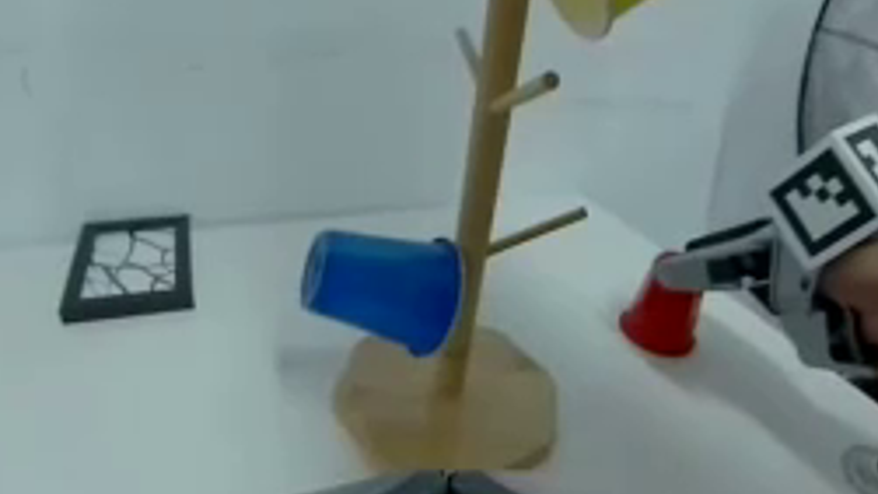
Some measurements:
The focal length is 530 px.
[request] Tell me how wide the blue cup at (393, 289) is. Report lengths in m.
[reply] approx. 0.053 meters
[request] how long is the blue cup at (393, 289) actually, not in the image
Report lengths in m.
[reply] approx. 0.087 meters
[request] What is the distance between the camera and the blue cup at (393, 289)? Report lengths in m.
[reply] approx. 0.286 meters
